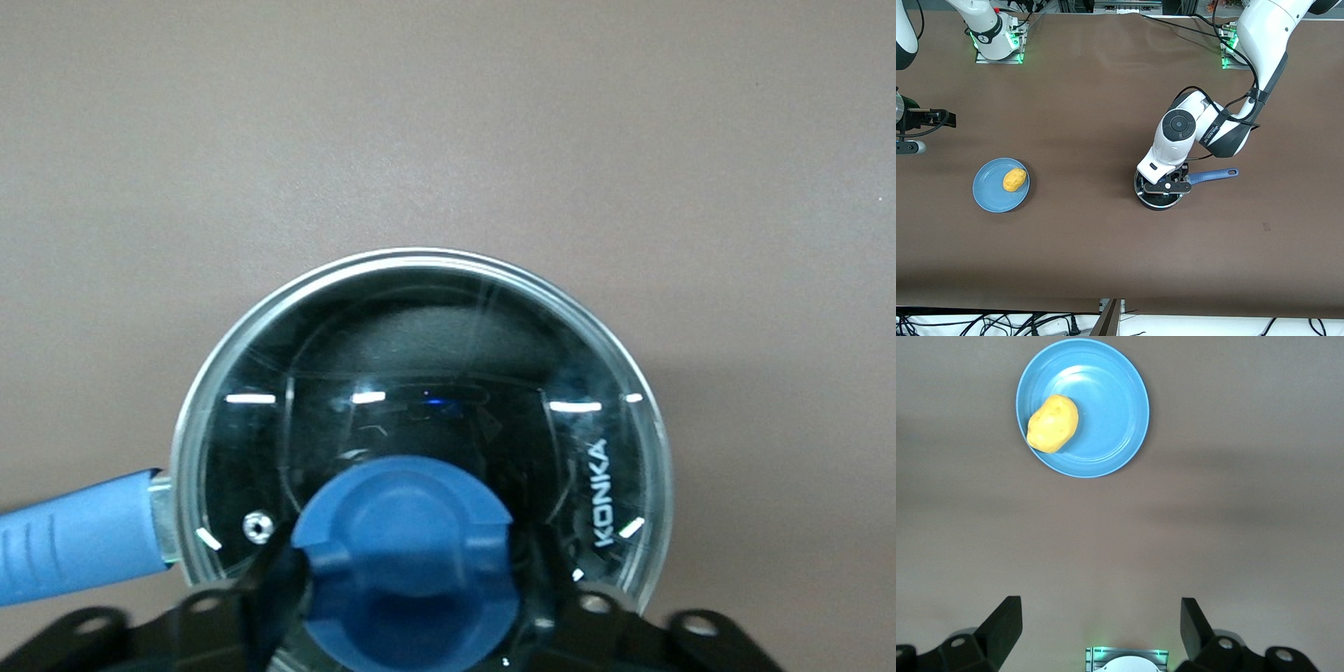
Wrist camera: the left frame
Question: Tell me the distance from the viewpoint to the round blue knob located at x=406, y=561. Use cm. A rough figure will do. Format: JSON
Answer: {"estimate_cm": 14}

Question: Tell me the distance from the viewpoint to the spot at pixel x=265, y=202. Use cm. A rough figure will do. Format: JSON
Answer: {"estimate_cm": 26}

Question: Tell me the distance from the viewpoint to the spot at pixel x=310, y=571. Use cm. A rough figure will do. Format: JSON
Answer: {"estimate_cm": 14}

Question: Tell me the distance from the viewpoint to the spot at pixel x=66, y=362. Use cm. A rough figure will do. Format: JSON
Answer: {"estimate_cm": 27}

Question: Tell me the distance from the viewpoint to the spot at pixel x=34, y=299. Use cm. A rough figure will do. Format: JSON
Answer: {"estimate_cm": 27}

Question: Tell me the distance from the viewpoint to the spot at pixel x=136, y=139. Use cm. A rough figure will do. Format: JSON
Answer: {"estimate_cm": 26}

